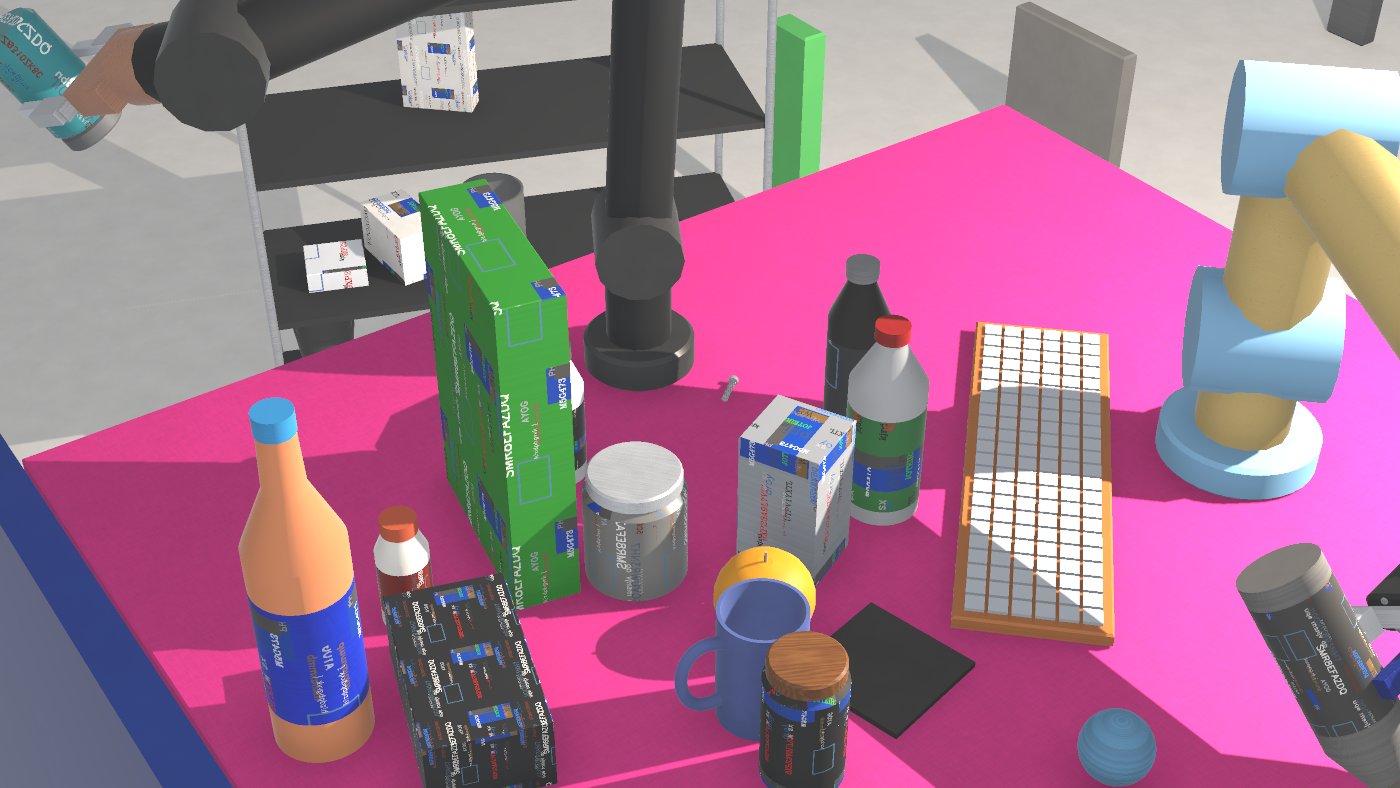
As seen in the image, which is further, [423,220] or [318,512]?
[423,220]

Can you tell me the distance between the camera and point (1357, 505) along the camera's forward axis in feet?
5.311

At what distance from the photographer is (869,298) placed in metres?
1.603

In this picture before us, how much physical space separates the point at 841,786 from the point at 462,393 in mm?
440

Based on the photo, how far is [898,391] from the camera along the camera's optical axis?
1.516 m

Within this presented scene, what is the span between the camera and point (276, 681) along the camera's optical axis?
1330 millimetres

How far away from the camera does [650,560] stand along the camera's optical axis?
1.484 m

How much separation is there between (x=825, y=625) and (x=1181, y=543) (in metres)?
0.328

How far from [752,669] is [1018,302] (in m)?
0.673

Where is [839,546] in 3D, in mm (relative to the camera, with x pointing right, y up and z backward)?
(118, -129, -1553)

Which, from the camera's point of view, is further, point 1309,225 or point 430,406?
point 430,406

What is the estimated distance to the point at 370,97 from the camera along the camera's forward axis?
2405 millimetres

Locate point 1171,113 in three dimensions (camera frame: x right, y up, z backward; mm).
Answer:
(951, 566, -3699)

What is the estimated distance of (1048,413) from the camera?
5.570 ft

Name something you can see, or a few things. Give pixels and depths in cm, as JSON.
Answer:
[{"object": "ball", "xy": [1116, 747], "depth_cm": 132.2}, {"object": "keyboard", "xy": [1037, 488], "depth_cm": 161.4}]

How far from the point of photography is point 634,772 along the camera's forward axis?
1366 millimetres

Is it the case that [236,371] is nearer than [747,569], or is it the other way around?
[747,569]

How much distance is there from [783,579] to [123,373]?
1837 mm
